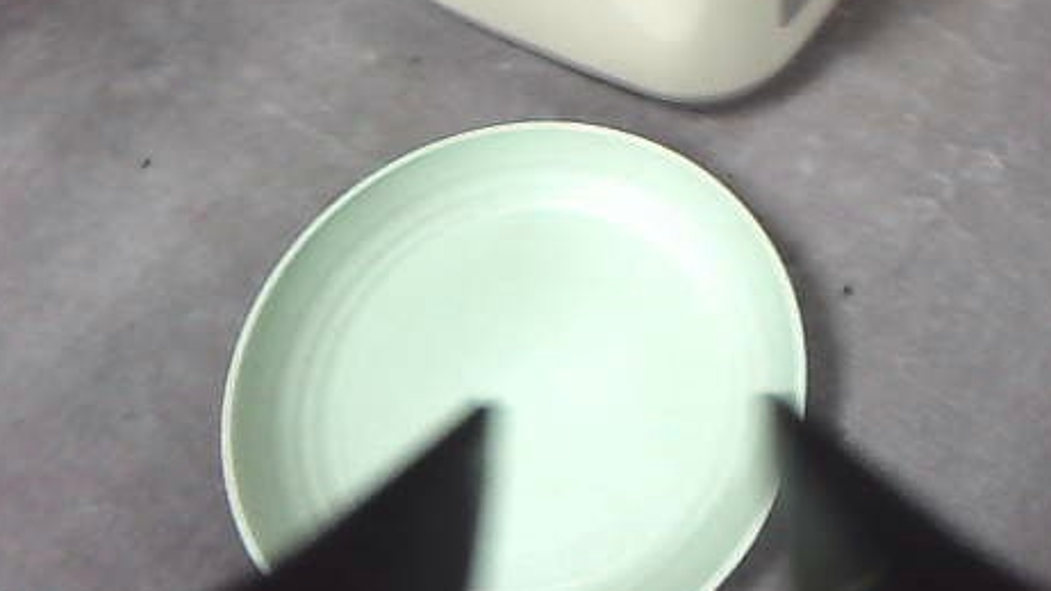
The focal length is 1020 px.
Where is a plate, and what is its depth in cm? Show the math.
Pixel: (565, 276)
Edges: (294, 246), (750, 542)
Span in pixels = √((750 - 294)² + (542 - 246)²) = 544 px
Real span ≈ 19.3 cm
Depth = focal length × real span / span in pixels = 1020 × 19.3 / 544 = 36.2 cm
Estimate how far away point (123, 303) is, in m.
0.408
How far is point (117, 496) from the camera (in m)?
0.368
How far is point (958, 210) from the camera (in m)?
0.388
